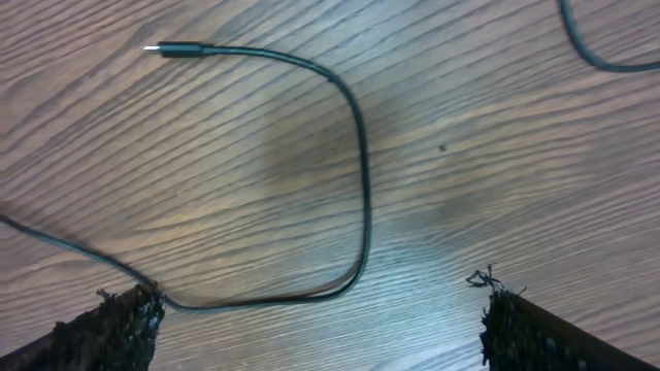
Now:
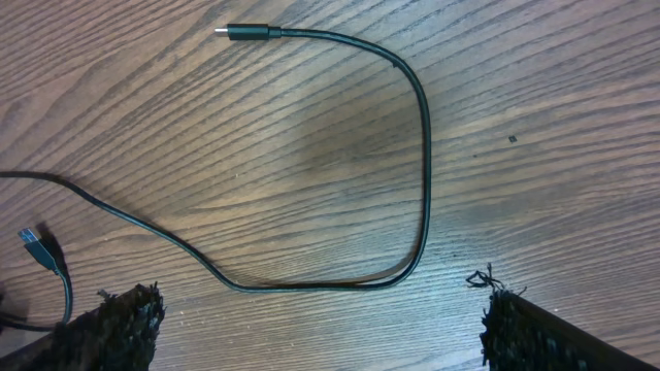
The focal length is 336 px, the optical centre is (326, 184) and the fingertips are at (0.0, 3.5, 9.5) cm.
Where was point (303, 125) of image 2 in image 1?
[244, 140]
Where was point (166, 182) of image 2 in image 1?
[103, 204]
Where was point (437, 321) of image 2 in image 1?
[386, 327]
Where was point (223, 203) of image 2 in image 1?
[165, 223]
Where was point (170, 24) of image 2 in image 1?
[101, 40]
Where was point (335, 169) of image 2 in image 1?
[278, 183]
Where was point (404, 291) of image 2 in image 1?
[353, 300]
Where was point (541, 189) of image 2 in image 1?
[472, 193]
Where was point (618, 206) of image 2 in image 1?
[538, 206]
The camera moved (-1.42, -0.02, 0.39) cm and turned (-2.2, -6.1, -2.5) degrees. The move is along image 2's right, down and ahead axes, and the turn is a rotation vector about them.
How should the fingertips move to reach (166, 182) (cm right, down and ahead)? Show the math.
In image 1: (103, 204)
Lens distortion: small, but the shift is too small to rely on once the turn is undone
Estimated depth ≈ 25.0 cm
Right of the camera = (x − centre x) × depth ÷ focal length = (166 − 326) × 25.0 ÷ 336 = -11.9 cm
Down from the camera = (y − centre y) × depth ÷ focal length = (182 − 184) × 25.0 ÷ 336 = -0.1 cm
From the fingertips = (right, down, depth) − fingertips = (-11.9, -0.1, 25.0) − (0.0, 3.5, 9.5) = (-11.9, -3.6, 15.5) cm
Between the fingers? no
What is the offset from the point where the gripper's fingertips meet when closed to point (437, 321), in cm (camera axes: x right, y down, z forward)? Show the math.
In image 1: (386, 327)
Lens distortion: small
Without the rotation = (386, 327) rotated by (2.2, 6.1, 2.5) degrees = (416, 318)
Disparity in x = 416 − 437 = -21 px
Pixels from centre = 416 − 326 = 90 px
Depth = (focal length × move right − pixels from centre × move ahead) ÷ disparity = (336 × (-1.42) − 90 × 0.39) ÷ (-21) = (-477.12 − 35.1) ÷ (-21) = -512.22 ÷ (-21) = 24.4 cm
Right of the camera = (x − centre x) × depth ÷ focal length = (437 − 326) × 24.4 ÷ 336 = 8.1 cm
Down from the camera = (y − centre y) × depth ÷ focal length = (321 − 184) × 24.4 ÷ 336 = 9.9 cm
From the fingertips = (right, down, depth) − fingertips = (8.1, 9.9, 24.4) − (0.0, 3.5, 9.5) = (8.1, 6.4, 14.9) cm
Between the fingers? no
